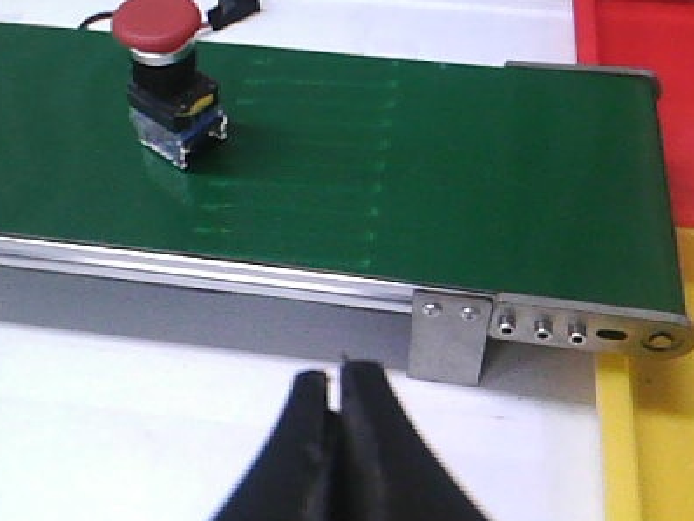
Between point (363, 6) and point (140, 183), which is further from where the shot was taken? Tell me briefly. Point (363, 6) is deeper.
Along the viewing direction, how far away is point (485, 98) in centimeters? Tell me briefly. Roughly 42.7 cm from the viewpoint.
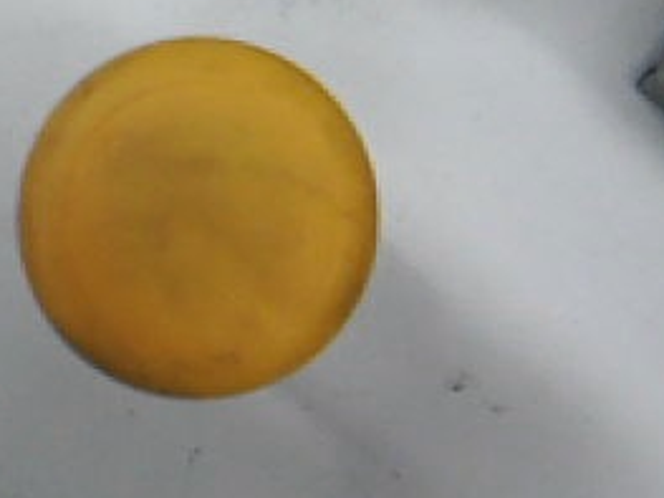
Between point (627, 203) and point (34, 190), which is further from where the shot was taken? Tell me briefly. Point (627, 203) is deeper.
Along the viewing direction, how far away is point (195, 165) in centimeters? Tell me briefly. Roughly 12.9 cm from the viewpoint.
